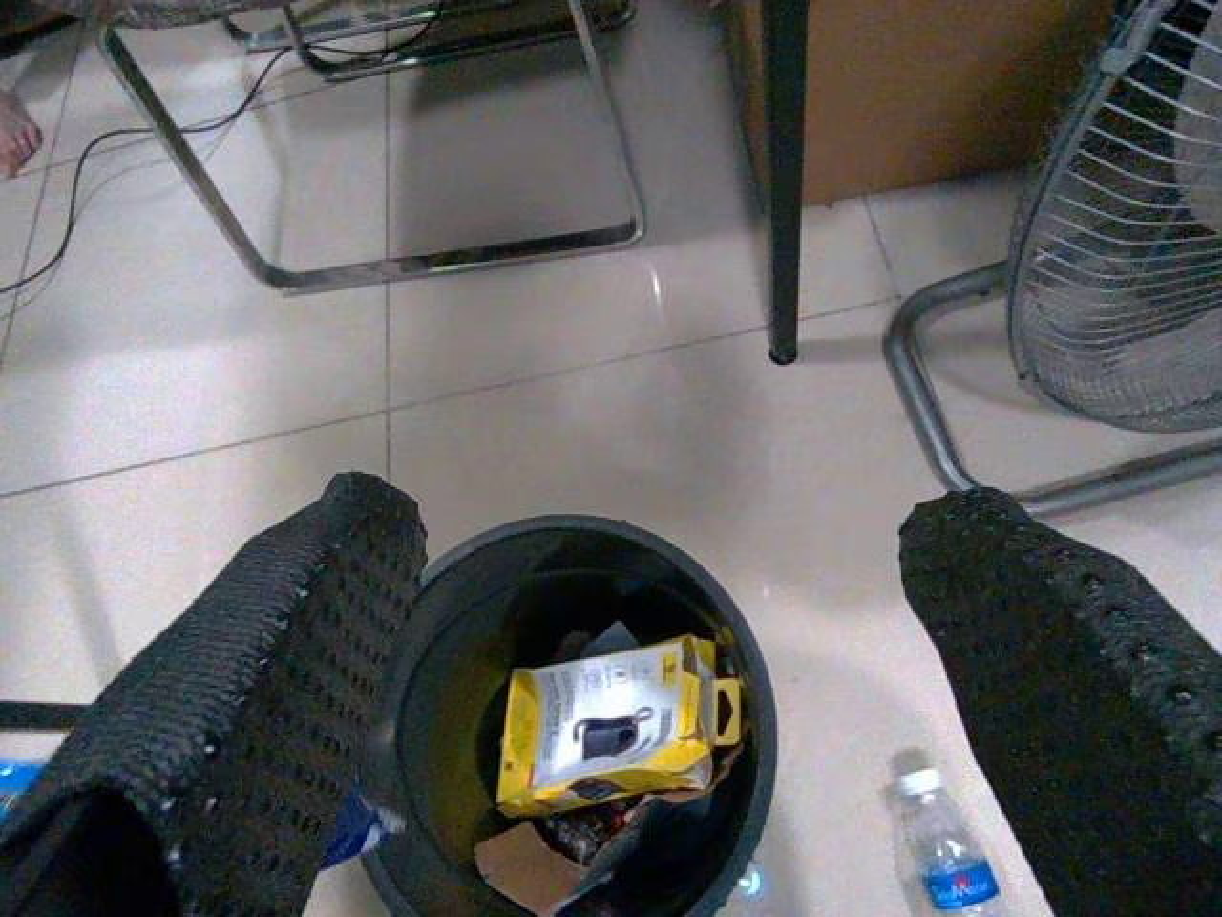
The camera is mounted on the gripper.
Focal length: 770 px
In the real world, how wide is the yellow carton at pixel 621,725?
9.9 cm

